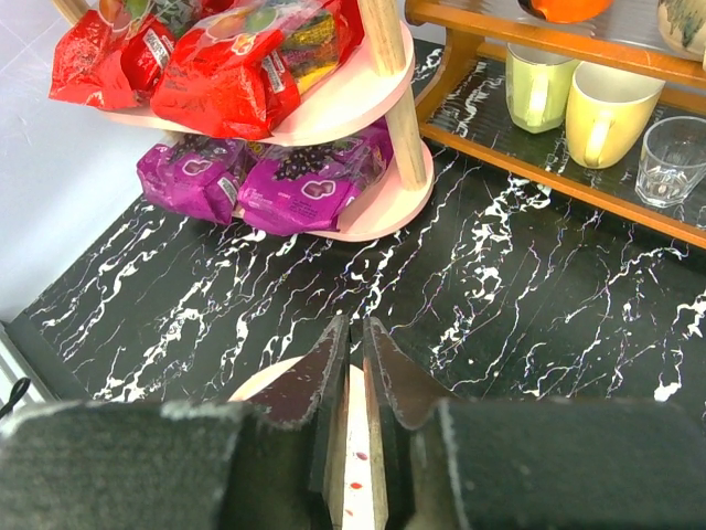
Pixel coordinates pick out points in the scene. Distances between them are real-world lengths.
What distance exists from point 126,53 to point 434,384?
1.406 ft

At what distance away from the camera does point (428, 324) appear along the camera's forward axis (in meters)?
0.465

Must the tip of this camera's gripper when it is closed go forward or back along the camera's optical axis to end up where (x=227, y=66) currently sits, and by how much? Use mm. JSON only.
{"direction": "forward", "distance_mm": 180}

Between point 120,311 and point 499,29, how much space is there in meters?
0.569

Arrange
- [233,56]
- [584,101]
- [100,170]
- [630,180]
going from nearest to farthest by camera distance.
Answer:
[233,56], [584,101], [630,180], [100,170]

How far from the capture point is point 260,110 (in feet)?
1.090

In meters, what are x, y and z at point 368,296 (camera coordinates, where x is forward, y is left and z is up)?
(0.499, -0.013, -0.031)

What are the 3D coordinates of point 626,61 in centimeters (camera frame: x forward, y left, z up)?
(36.8, -23.1, 17.9)

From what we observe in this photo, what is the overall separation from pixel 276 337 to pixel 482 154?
1.087ft

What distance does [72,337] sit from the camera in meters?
0.580

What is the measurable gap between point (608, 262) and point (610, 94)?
0.168 meters

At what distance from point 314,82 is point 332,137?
0.058 m

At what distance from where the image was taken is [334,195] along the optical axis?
47.1 centimetres

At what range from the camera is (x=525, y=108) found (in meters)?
0.488

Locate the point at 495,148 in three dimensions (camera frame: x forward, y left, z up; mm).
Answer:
(551, -177, 155)

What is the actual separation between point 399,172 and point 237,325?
0.272m

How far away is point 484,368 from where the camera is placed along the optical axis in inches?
16.92

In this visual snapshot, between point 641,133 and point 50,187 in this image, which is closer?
point 641,133

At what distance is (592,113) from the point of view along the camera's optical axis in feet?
1.358

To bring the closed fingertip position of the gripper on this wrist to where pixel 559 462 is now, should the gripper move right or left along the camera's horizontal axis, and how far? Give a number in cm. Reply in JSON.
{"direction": "right", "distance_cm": 1.6}

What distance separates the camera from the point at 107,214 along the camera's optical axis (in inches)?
26.76

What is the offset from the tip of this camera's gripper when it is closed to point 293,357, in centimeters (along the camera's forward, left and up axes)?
(-4.5, 1.4, -0.2)

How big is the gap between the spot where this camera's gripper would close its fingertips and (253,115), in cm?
24.6

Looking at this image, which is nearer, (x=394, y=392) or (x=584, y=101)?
(x=394, y=392)

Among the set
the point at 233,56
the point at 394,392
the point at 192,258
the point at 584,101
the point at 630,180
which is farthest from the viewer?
the point at 192,258

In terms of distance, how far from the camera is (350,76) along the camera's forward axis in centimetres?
38.8

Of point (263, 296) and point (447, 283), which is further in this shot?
point (263, 296)
